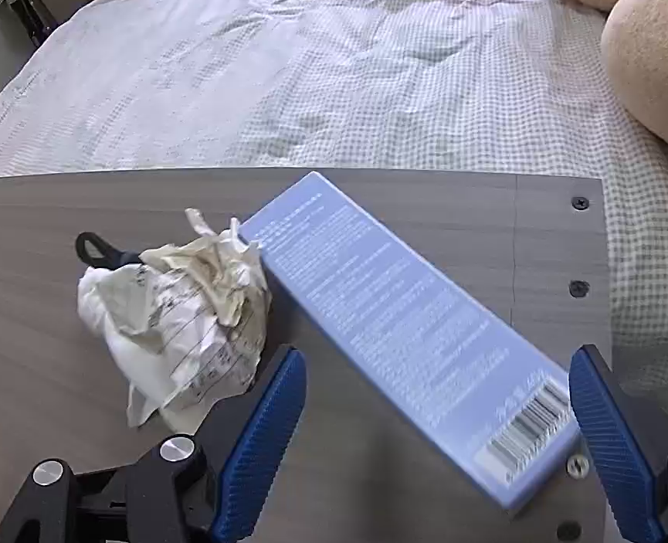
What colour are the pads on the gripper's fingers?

The gripper's pads are dark blue.

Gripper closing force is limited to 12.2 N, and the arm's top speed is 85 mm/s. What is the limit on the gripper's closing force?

The closing force is limited to 12.2 N.

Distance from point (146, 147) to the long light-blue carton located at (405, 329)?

roughly 44.9 cm

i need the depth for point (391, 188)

roughly 23.1 cm

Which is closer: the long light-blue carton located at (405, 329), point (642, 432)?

point (642, 432)

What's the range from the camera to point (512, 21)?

roughly 46.8 cm

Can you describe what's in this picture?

A robot gripper is held over a grey wood-grain board with a crumpled wad of paper and a long printed box on it, and a pale checked cloth lies behind.

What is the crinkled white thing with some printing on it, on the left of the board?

It is a crumpled piece of paper.

